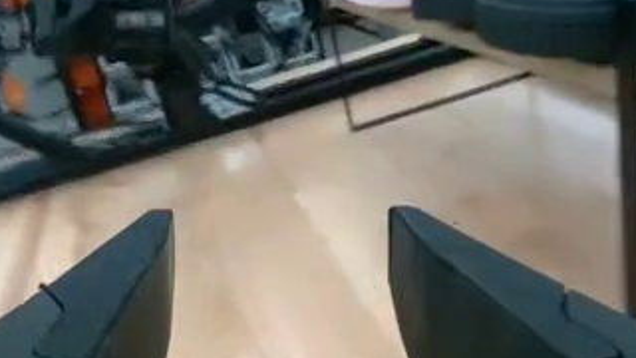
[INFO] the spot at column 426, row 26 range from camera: 417 mm
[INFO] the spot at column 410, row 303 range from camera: 99 mm
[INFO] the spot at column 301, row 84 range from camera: 815 mm
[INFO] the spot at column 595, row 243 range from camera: 434 mm
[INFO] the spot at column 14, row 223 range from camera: 649 mm
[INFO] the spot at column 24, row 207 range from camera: 687 mm
